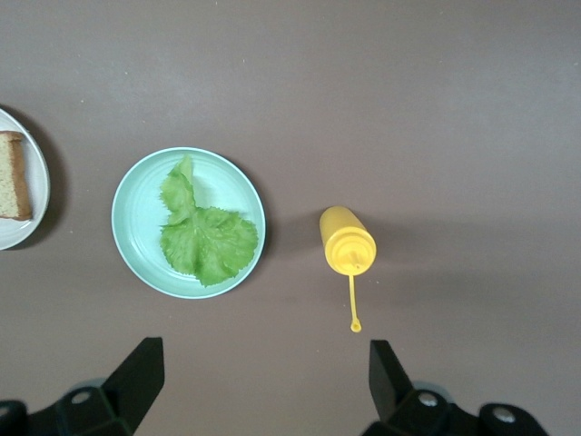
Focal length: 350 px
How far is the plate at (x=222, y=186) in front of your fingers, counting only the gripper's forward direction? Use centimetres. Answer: 30.2 centimetres
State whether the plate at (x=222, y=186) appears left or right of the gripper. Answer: left
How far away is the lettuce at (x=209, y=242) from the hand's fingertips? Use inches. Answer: 12.3 inches
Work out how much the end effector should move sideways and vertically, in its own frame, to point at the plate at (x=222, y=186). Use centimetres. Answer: left by 7.7 centimetres and up by 6.8 centimetres
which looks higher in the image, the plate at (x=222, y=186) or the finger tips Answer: the plate at (x=222, y=186)
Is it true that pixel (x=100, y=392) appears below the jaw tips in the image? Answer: yes
